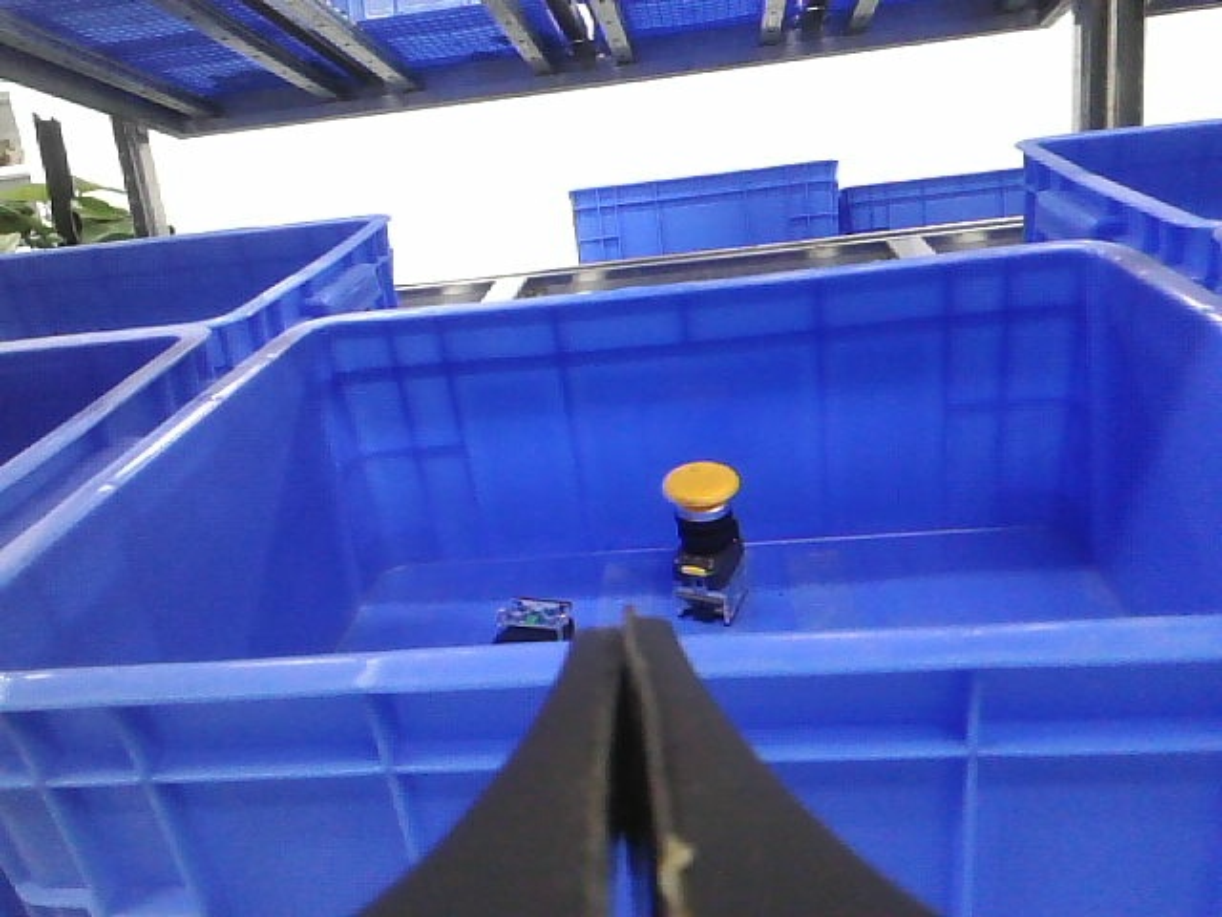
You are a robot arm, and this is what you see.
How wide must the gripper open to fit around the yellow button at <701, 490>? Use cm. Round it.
4 cm

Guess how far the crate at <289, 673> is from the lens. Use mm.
227 mm

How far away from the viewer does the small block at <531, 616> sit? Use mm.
469 mm

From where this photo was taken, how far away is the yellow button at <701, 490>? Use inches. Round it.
18 in

